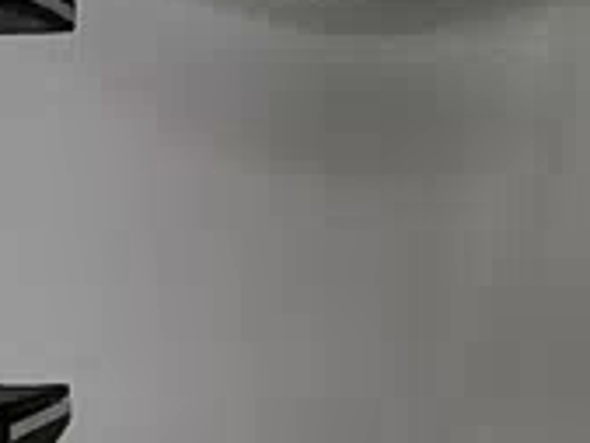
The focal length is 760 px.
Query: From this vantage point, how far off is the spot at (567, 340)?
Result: 248 mm
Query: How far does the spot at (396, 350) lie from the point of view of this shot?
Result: 258 mm
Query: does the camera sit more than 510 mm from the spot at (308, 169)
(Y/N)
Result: N
